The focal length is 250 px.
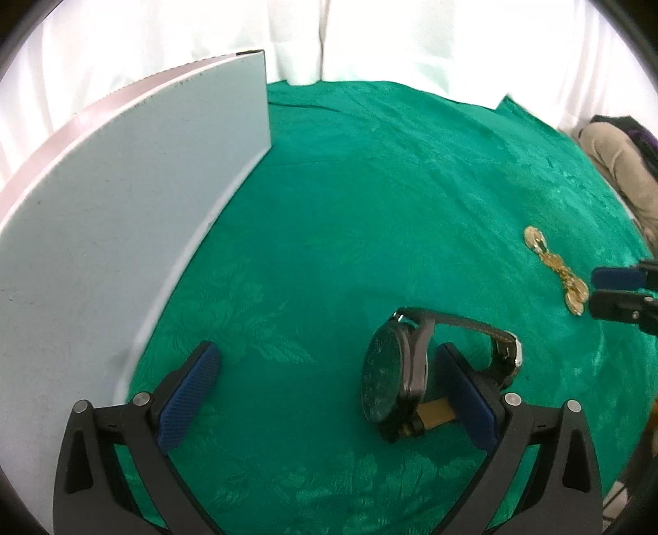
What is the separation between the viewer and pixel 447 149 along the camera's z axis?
229 millimetres

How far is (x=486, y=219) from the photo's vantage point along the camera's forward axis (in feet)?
0.544

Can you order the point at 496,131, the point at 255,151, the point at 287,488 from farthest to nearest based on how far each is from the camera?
the point at 496,131
the point at 255,151
the point at 287,488

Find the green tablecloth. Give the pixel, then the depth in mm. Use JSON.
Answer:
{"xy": [349, 205], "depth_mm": 168}

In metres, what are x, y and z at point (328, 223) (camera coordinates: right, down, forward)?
(0.001, -0.031, 0.159)

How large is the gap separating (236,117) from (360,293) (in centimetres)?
14.4

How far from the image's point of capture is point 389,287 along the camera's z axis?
0.132 m

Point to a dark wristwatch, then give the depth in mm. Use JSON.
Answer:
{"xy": [406, 370], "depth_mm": 74}

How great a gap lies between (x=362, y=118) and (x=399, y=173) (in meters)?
0.130

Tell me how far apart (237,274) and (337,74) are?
457 mm

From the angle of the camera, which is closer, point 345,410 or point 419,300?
point 345,410

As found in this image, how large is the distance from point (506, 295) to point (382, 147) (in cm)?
17.4

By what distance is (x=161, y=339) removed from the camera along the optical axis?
0.367ft

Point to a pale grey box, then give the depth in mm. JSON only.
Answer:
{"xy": [123, 214], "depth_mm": 80}

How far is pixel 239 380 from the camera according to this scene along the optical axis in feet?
0.336

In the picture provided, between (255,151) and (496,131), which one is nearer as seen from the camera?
(255,151)

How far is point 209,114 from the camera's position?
116mm

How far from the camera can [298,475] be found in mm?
79

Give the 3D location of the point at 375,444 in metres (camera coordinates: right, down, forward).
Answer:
(0.020, 0.071, 0.087)

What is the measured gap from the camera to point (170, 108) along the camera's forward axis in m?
0.085
